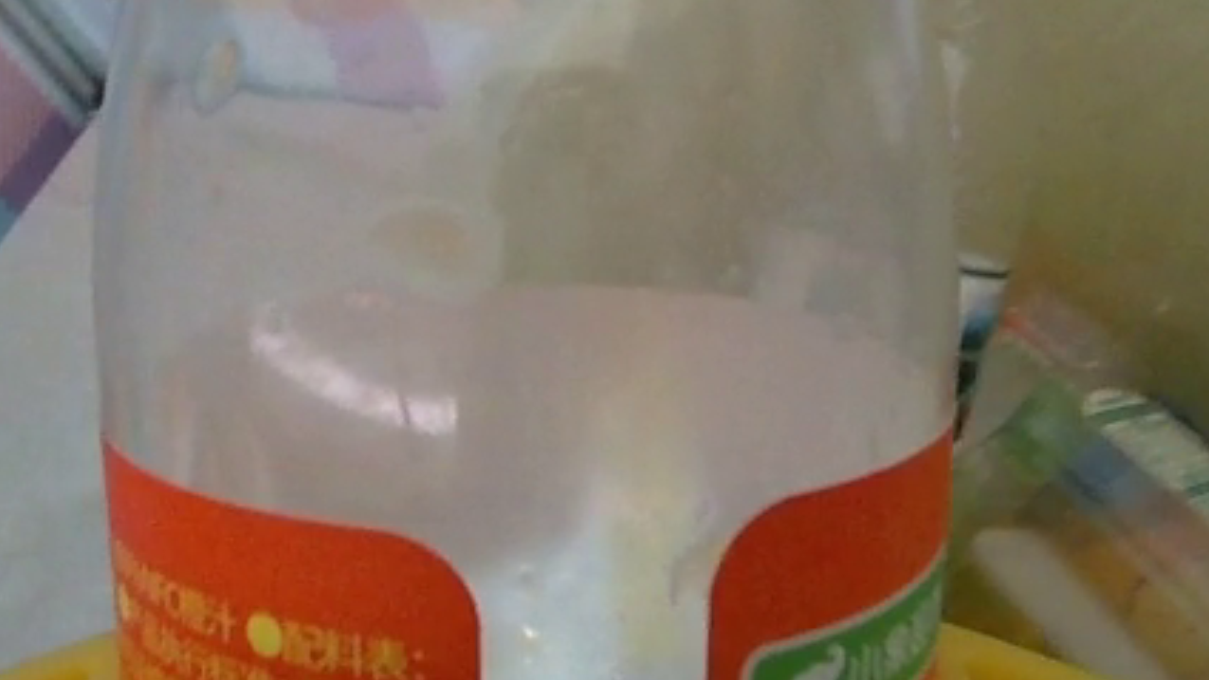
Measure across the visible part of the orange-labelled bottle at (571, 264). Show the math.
Actual size ≈ 5.4 cm
Opposite edges: (95, 264), (954, 264)
Apparent size = 954 - 95 = 859 px
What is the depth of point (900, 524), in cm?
6.3
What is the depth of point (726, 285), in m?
0.061
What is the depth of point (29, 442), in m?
0.672
